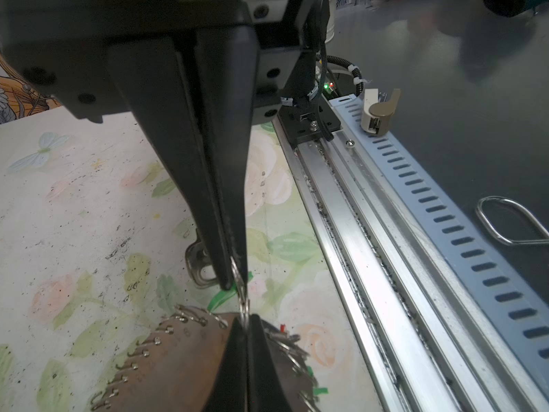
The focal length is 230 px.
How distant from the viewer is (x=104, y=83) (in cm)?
7.6

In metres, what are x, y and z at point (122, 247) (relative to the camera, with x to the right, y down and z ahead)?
(-0.173, 0.043, 0.245)

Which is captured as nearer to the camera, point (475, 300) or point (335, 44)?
point (475, 300)

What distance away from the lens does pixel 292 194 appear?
0.266 metres

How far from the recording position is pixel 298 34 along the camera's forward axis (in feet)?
0.320

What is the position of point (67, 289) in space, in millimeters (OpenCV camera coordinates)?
(-219, 83, 222)

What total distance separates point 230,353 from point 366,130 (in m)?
0.291

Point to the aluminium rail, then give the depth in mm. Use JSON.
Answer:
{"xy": [354, 250], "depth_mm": 224}

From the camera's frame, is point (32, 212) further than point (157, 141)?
Yes

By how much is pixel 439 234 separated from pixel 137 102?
25.0 cm

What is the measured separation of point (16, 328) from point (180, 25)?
0.315m

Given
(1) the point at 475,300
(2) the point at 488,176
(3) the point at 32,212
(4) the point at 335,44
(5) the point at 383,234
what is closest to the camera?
(1) the point at 475,300

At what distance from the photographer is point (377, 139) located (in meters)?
0.298

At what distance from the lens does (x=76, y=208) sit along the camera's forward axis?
288 mm

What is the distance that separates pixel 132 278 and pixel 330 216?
0.211 m

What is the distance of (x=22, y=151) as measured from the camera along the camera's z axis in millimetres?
387

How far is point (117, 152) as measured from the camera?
0.348m

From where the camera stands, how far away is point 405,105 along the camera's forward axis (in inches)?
12.97
